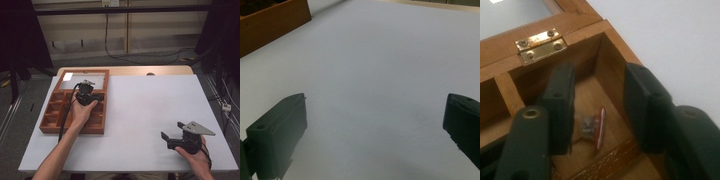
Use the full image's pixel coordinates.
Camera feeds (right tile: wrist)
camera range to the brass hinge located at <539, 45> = 11.2 cm
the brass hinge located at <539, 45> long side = 2.5 cm
